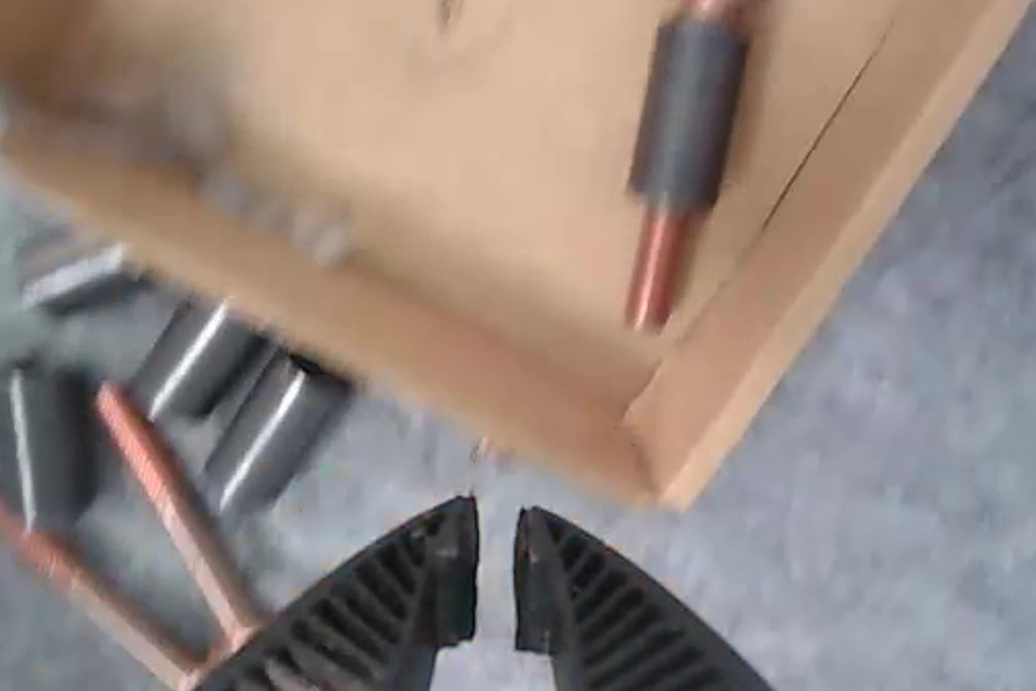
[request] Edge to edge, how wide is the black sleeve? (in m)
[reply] 0.02 m
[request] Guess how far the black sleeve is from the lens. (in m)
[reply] 0.19 m
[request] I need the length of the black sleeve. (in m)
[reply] 0.04 m
